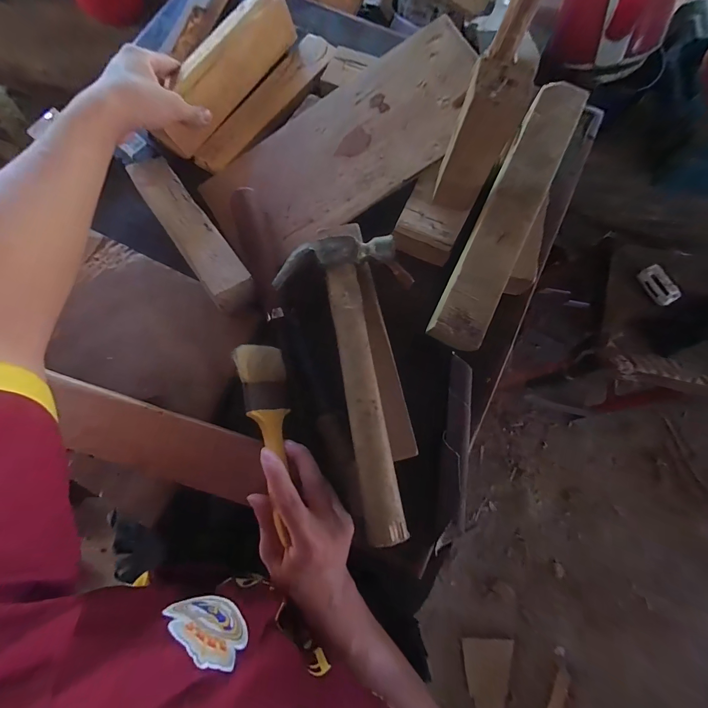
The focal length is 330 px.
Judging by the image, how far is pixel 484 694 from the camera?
0.886m

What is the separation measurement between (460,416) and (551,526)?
0.958 m

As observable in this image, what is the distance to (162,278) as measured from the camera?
0.359m

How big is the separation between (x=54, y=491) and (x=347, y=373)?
0.217 m

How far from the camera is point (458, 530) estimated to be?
12.88 inches

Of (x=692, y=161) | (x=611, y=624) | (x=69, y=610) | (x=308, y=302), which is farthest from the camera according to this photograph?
(x=611, y=624)

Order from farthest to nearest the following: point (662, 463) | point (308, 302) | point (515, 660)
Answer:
1. point (662, 463)
2. point (515, 660)
3. point (308, 302)

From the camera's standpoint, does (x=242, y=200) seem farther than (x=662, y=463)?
No

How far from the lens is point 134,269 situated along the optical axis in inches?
14.25

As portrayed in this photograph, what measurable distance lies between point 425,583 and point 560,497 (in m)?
0.699

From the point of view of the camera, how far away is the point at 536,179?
1.079 feet

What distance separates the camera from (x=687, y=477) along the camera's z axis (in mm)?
1015

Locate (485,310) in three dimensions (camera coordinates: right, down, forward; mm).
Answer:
(119, -40, 301)

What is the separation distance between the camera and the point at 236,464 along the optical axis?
31.6 centimetres

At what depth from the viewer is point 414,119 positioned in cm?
37.5

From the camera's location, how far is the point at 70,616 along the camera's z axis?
0.537ft

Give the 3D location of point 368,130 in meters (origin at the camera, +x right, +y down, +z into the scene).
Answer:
(0.017, -0.254, 0.378)

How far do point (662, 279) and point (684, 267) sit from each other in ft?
1.099

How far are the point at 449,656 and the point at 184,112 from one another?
1337 millimetres

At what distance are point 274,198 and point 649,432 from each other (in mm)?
1429

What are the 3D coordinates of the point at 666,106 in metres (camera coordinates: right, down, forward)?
(0.546, -0.433, 0.581)

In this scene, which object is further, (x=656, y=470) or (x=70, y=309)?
(x=656, y=470)

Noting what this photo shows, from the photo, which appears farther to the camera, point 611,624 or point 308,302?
point 611,624
